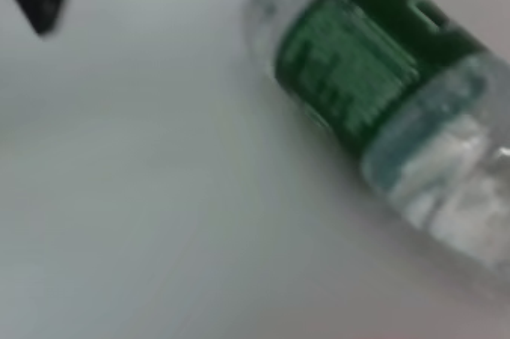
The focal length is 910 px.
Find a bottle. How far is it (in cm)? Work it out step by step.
Location: (468, 152)
Edge pixels: (373, 190), (494, 54)
Size in the image = sqrt((494 - 373)**2 + (190 - 54)**2) = 182 px
True size ~ 5.9 cm
Distance = focal length * true size / size in the image = 910 * 5.9 / 182 = 29.5 cm
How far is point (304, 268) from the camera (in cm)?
33.2
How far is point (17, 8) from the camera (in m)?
0.422
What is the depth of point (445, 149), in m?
0.293
